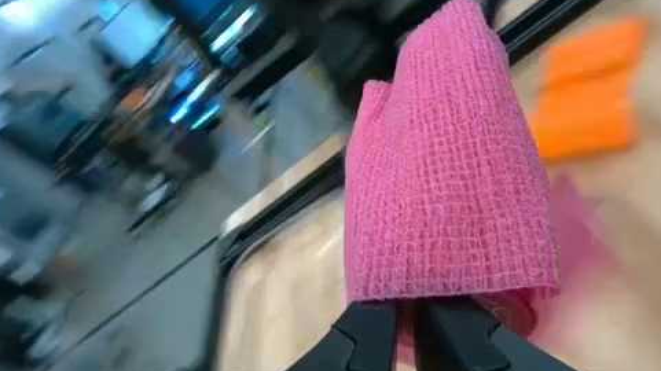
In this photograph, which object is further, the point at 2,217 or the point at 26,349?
the point at 2,217

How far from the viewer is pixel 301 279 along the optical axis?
2.033ft

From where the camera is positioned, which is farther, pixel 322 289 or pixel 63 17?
pixel 63 17

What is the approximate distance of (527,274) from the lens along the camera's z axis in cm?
8.4

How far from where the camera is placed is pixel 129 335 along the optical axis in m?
3.26

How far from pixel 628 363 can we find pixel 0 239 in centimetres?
519.9

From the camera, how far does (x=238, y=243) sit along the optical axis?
80.0cm

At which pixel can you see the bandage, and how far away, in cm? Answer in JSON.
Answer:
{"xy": [448, 193], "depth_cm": 9.5}

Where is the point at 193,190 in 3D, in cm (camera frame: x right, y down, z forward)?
(-134.3, 5.6, 450.9)

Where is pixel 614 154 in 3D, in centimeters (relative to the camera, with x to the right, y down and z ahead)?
(26.9, -2.9, 40.0)

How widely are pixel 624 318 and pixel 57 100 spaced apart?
16.825 ft

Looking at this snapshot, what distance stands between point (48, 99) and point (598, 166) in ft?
16.64

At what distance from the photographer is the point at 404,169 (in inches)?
4.09

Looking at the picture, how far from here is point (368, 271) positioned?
0.09 metres

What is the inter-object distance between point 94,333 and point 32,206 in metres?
1.70

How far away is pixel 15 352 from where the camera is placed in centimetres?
268.6

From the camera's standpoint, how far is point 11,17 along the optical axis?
428.7 cm

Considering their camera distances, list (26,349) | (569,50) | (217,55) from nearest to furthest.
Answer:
(569,50) → (217,55) → (26,349)
